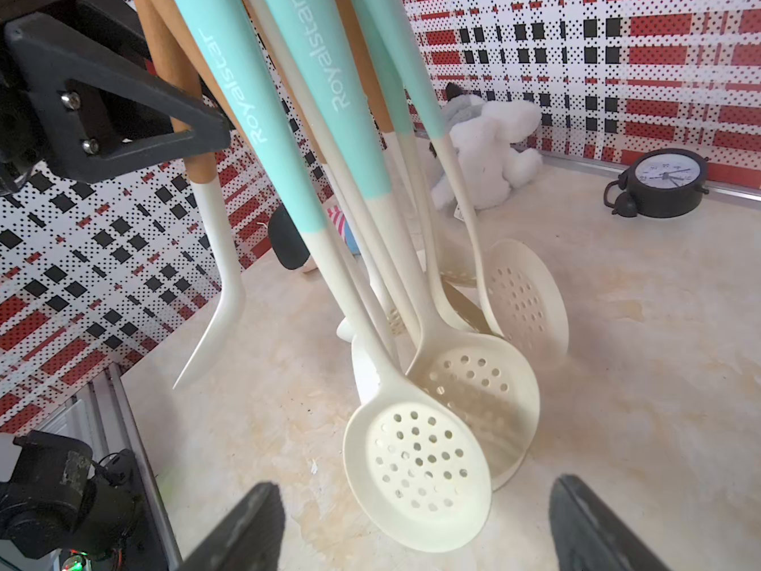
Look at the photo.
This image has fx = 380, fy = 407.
[request] gripper aperture needed for the black clock, in mm? Leave out the unit.
[reply] 116
[request] How far back from the lens is the black clock, in mm? Leave out the unit.
[reply] 491
